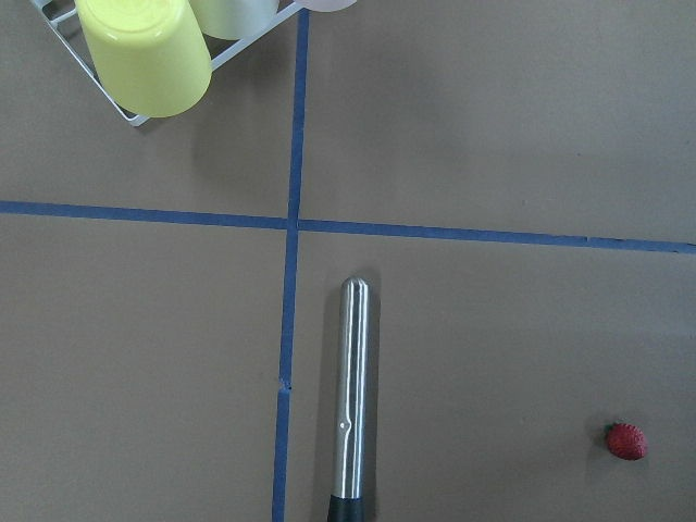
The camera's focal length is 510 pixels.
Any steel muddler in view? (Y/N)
Y
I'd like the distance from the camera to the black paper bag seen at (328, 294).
I don't see the black paper bag anywhere in the frame.
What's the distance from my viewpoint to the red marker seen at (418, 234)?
I don't see any red marker in this image.
